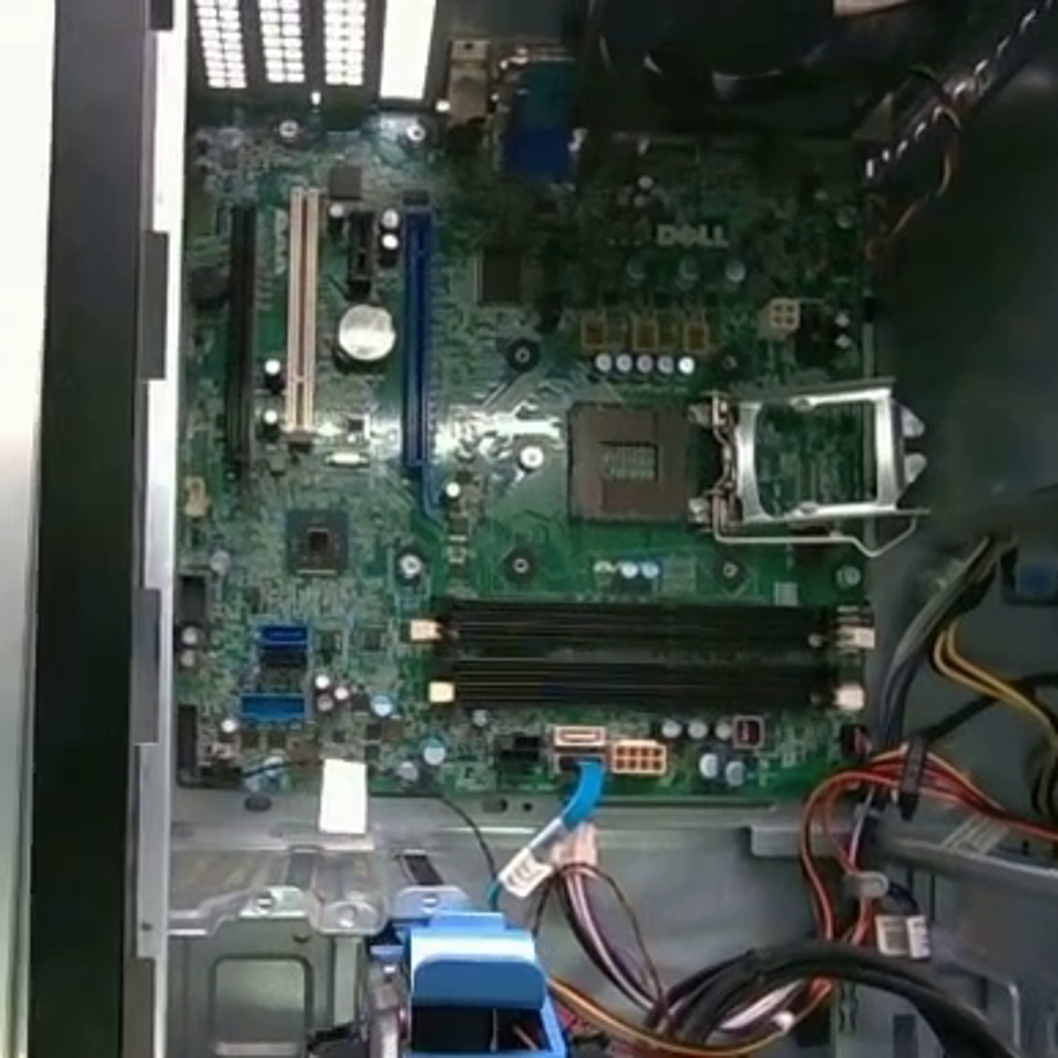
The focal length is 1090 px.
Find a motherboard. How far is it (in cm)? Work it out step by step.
Position in the image: (475, 349)
Opposite edges: (518, 792), (536, 126)
Size in the image = sqrt((536 - 518)^2 + (792 - 126)^2) = 666 px
Physical size: about 23.3 cm
Distance from the camera = focal length * physical size / size in the image = 1090 * 23.3 / 666 = 38.1 cm
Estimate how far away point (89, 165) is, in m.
0.226
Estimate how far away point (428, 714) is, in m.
0.380
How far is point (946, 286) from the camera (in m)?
0.353
